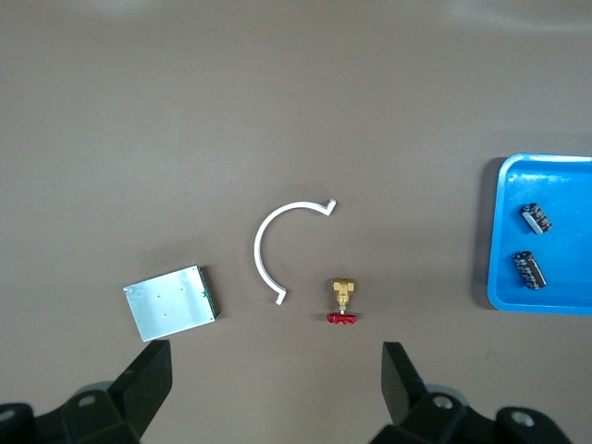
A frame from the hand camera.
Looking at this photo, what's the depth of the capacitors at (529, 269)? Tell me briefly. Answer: The capacitors at (529, 269) sits about 0.592 meters away.
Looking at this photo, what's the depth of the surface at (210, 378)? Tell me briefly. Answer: Around 0.642 meters.
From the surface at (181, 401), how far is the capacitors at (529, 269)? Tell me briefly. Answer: 0.648 meters
